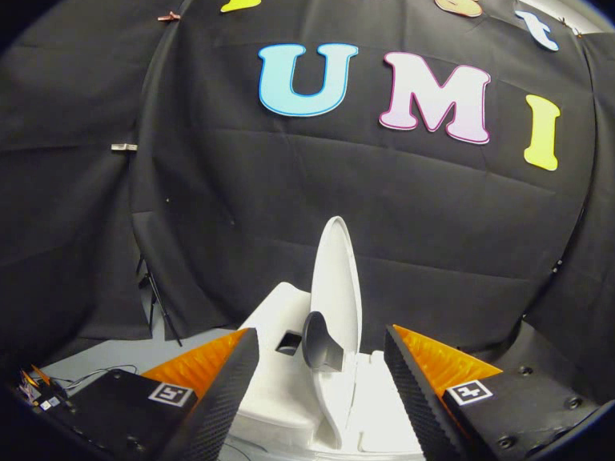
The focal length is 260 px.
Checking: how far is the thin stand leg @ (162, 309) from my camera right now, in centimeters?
Around 102.7 centimeters.
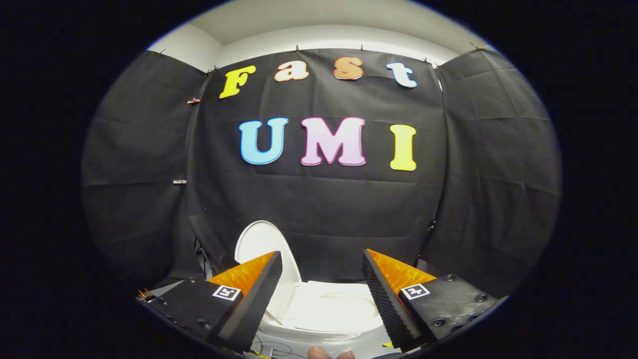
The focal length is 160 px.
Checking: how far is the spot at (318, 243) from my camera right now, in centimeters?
Around 99.3 centimeters.
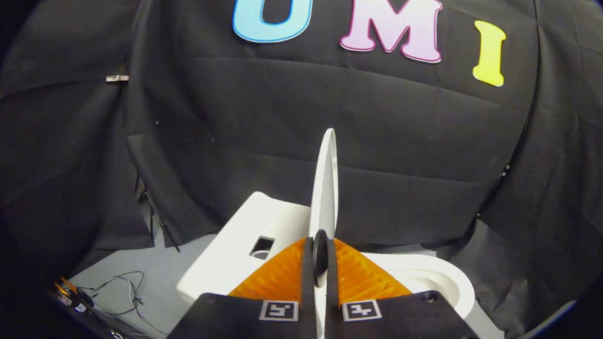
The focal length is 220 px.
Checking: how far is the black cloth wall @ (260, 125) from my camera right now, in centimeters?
Around 84.4 centimeters.
